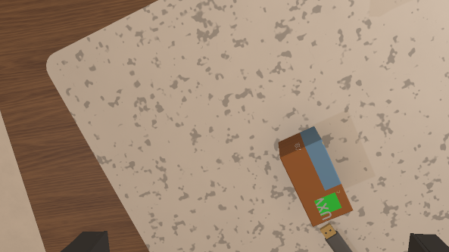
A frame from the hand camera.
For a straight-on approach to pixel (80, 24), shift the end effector 16 cm left and 8 cm up.
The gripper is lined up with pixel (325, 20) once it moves 6 cm right and 8 cm up.
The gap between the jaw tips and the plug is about 29 cm.
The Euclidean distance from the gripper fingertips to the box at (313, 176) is 21 cm.
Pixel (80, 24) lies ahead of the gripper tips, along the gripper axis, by 26 cm.
